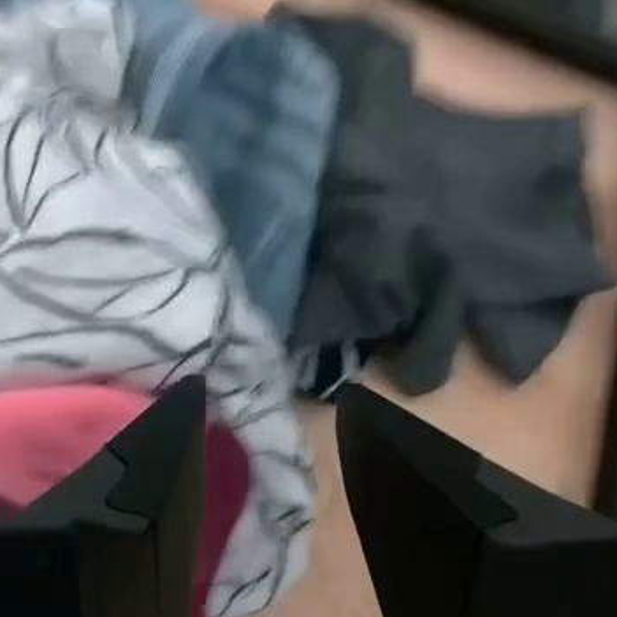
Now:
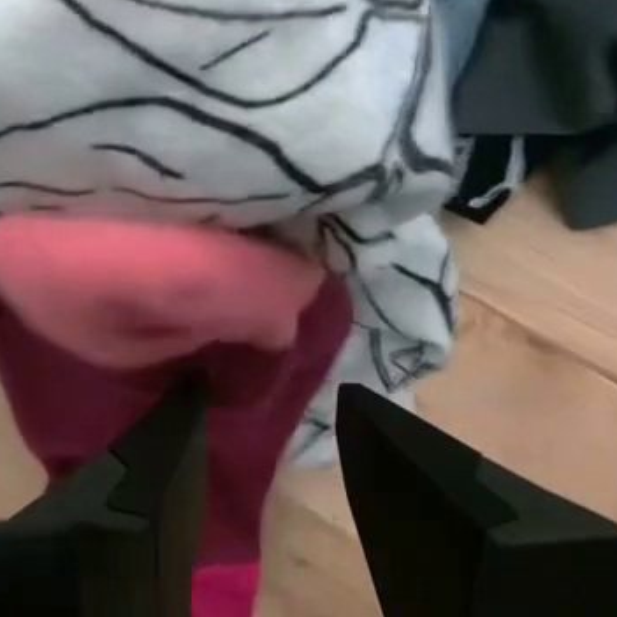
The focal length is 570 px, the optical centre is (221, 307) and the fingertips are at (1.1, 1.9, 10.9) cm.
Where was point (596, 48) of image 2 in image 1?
[374, 289]
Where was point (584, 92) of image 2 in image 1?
[375, 312]
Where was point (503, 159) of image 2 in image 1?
[341, 357]
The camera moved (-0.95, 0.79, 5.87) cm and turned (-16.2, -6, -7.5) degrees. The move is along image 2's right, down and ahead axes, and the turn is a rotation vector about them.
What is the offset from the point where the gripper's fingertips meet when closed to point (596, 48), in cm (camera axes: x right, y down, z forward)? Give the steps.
Same point in image 1: (374, 289)
Lens distortion: small
With the camera's turn undone = (374, 289) rotated by (16.2, 6, 7.5) degrees = (461, 145)
Shift in x = 461 - 596 = -135 px
Pixels from centre = 461 - 221 = 240 px
Depth = (focal length * move right - pixels from centre * move ahead) / shift = (570 * (-0.95) - 240 * 5.87) / (-135) = (-541.5 - 1408.8) / (-135) = -1950.3 / (-135) = 14.4 cm
Right of the camera = (x - centre x) * depth / focal length = (596 - 221) * 14.4 / 570 = 9.5 cm
Down from the camera = (y - centre y) * depth / focal length = (48 - 307) * 14.4 / 570 = -6.5 cm
From the fingertips = (right, down, depth) - fingertips = (9.5, -6.5, 14.4) - (1.1, 1.9, 10.9) = (8.4, -8.4, 3.5) cm
Between the fingers? no
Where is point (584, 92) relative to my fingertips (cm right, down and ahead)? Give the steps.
Same point in image 1: (375, 312)
Lens distortion: small
With the camera's turn undone = (375, 312) rotated by (16.2, 6, 7.5) degrees = (457, 170)
Shift in x = 457 - 584 = -127 px
Pixels from centre = 457 - 221 = 236 px
Depth = (focal length * move right - pixels from centre * move ahead) / shift = (570 * (-0.95) - 236 * 5.87) / (-127) = (-541.5 - 1385.32) / (-127) = -1926.82 / (-127) = 15.2 cm
Right of the camera = (x - centre x) * depth / focal length = (584 - 221) * 15.2 / 570 = 9.7 cm
Down from the camera = (y - centre y) * depth / focal length = (92 - 307) * 15.2 / 570 = -5.7 cm
From the fingertips = (right, down, depth) - fingertips = (9.7, -5.7, 15.2) - (1.1, 1.9, 10.9) = (8.6, -7.6, 4.3) cm
Between the fingers? no
